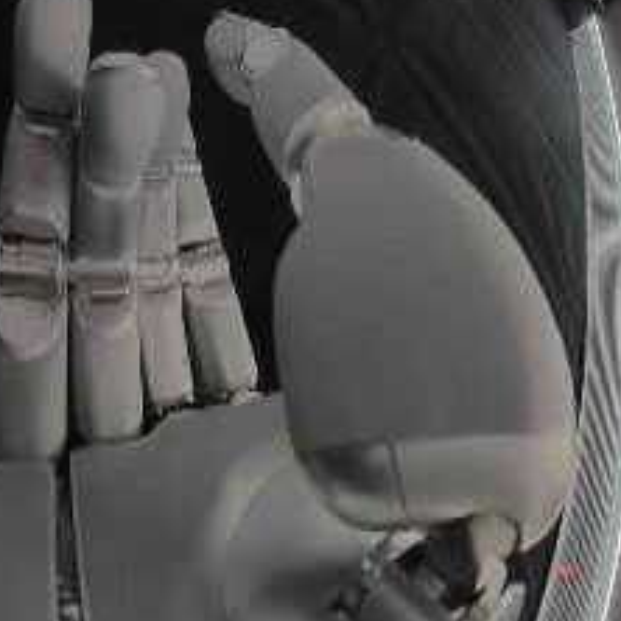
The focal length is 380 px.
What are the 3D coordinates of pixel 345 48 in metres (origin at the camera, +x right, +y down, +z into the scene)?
(0.089, -0.458, 0.746)

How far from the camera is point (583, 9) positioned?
2118 mm

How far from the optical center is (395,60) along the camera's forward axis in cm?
85.6

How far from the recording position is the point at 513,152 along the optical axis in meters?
1.224

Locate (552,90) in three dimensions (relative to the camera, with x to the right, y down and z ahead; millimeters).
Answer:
(1336, -839, 1656)

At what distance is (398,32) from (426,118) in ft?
0.680

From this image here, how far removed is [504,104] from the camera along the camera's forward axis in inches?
48.61

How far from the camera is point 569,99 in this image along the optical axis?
1846 millimetres

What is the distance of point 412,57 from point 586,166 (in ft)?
5.243

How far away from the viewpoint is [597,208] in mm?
1663

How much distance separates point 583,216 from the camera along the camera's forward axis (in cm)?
166.4

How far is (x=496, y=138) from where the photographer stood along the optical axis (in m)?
1.154

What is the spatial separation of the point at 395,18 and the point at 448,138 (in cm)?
30.5

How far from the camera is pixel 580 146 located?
183.4cm

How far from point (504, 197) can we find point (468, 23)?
1.754 feet

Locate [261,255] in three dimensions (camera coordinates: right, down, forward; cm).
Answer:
(-7.8, -7.0, 60.0)

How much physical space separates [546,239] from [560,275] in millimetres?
156
